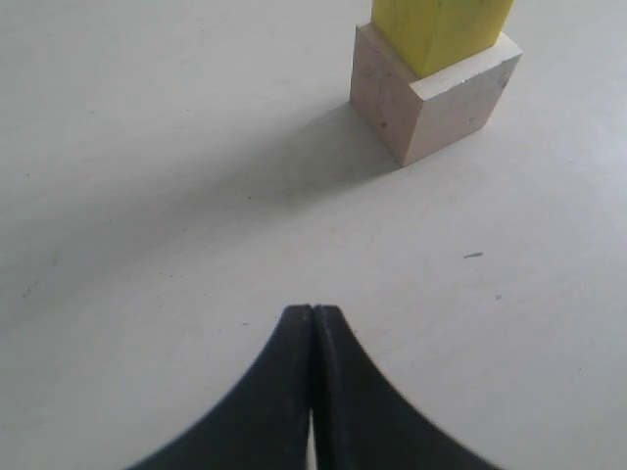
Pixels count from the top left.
the spot at (66, 331) depth value (mm) = 315
camera-to-spot at (481, 315) distance (mm) = 317
the spot at (160, 283) depth (from camera) (mm) = 329
distance between the spot at (371, 433) and the spot at (72, 150) (mm) = 376
measured distance the spot at (160, 283) to the spot at (481, 315) (mm) = 215
